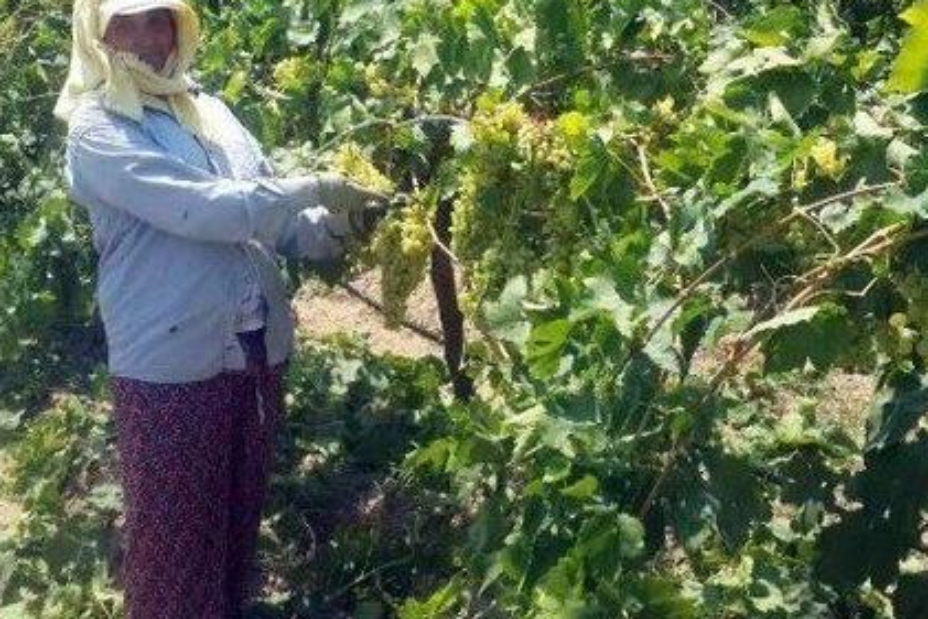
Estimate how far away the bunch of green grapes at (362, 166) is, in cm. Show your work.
Edge pixels: (335, 152), (394, 192)
Physical size ≈ 18.1 cm
Size in the image = √((394 - 335)² + (192 - 152)²) = 71 px
Focal length ≈ 1440 px
Distance from the camera = focal length × physical size / size in the image = 1440 × 18.1 / 71 = 367.1 cm
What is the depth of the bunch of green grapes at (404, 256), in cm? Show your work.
Edge pixels: (395, 202), (395, 326)
Physical size ≈ 31.5 cm
Size in the image = 326 - 202 = 124 px
Distance from the camera = focal length × physical size / size in the image = 1440 × 31.5 / 124 = 365.8 cm
